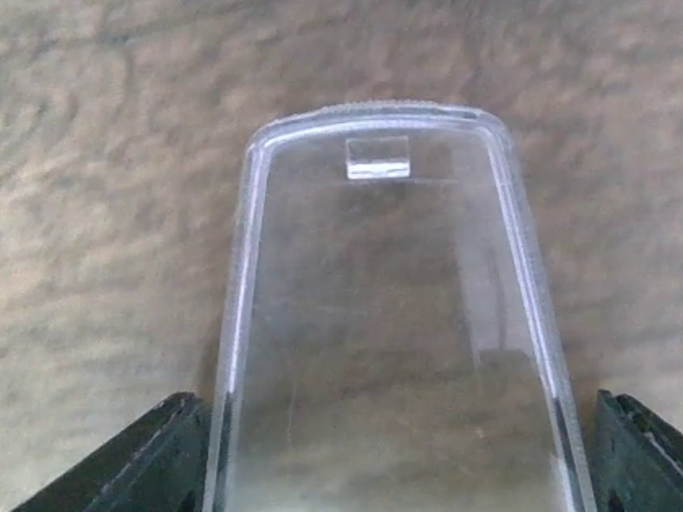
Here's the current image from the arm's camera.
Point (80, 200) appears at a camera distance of 0.101 m.
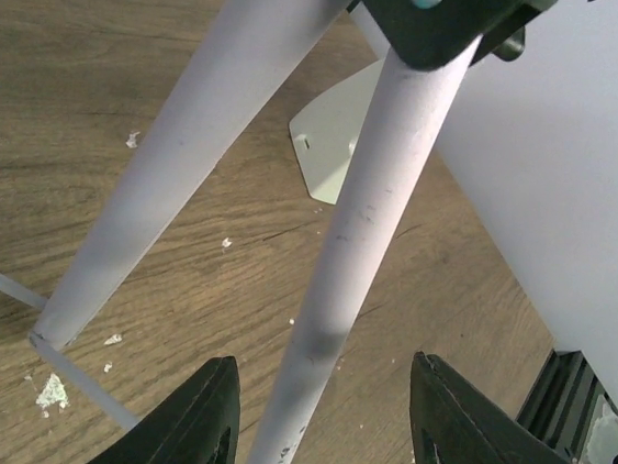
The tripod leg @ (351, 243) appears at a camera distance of 0.086 m.
